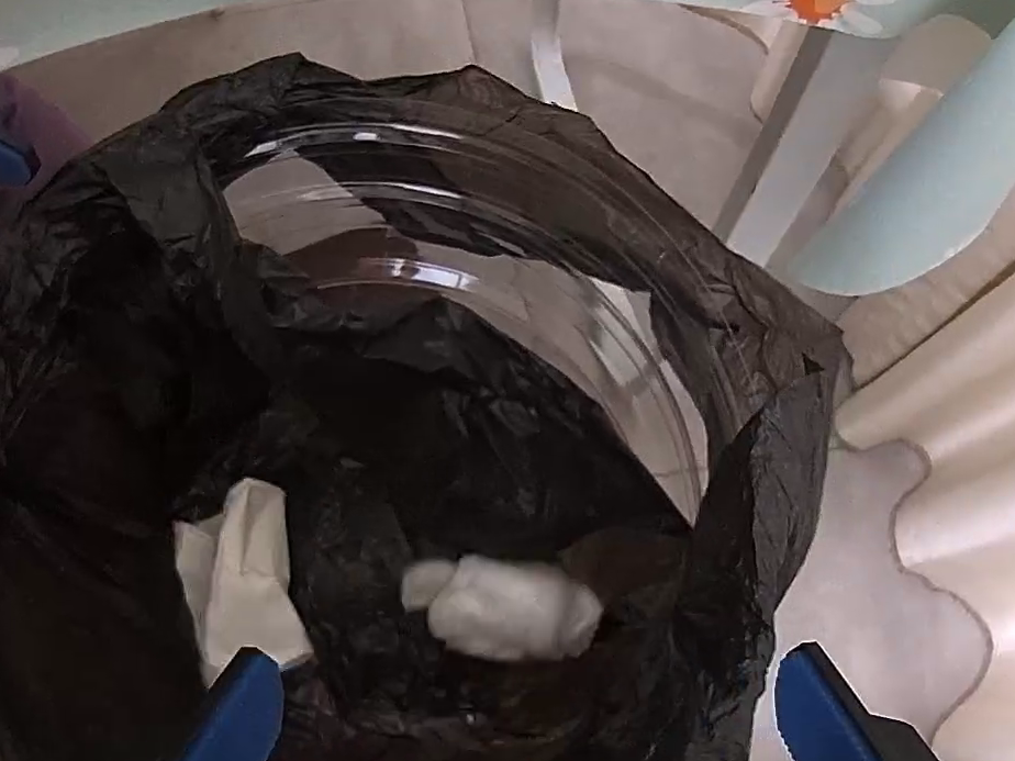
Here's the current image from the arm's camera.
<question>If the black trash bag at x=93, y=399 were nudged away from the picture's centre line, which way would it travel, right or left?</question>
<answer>left</answer>
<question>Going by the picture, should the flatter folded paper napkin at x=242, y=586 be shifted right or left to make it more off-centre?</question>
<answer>left</answer>
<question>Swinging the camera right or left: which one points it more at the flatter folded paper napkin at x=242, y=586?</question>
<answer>left</answer>
